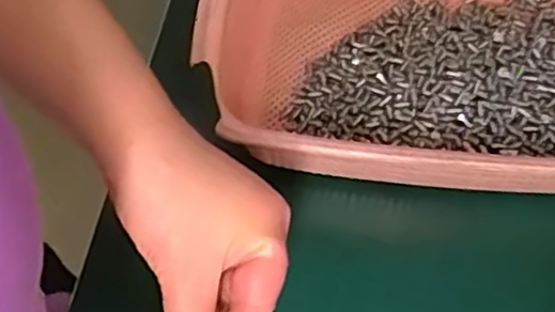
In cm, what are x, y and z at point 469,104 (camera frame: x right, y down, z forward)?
(12.2, -3.3, 44.6)

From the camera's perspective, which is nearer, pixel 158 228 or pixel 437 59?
pixel 158 228

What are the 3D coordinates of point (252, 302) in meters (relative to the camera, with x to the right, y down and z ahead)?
(-0.011, 0.065, 0.312)

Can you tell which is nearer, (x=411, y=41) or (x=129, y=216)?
(x=129, y=216)

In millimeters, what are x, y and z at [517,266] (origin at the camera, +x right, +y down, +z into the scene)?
(159, 73, 464)

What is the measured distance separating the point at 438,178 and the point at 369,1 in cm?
17.4

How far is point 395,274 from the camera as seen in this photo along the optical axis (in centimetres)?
48.0

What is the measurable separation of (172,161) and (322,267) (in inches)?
8.37

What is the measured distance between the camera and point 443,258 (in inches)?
18.67

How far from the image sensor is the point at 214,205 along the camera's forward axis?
0.305m

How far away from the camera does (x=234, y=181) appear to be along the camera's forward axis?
0.311 metres

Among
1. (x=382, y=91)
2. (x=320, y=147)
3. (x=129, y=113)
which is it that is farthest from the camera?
(x=382, y=91)

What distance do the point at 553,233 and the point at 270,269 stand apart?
23.7cm

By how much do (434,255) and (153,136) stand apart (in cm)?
24.9

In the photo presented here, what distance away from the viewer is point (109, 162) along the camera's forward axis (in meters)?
0.304

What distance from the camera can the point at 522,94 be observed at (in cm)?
44.9

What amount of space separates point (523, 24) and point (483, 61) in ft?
0.219

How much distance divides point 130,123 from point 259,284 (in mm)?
89

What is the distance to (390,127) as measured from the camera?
1.482 ft

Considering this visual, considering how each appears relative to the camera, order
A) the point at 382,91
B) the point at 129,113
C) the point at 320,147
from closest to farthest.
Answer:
the point at 129,113
the point at 320,147
the point at 382,91

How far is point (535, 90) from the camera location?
1.481 feet

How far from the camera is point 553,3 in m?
0.525

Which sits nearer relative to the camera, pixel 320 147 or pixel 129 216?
pixel 129 216
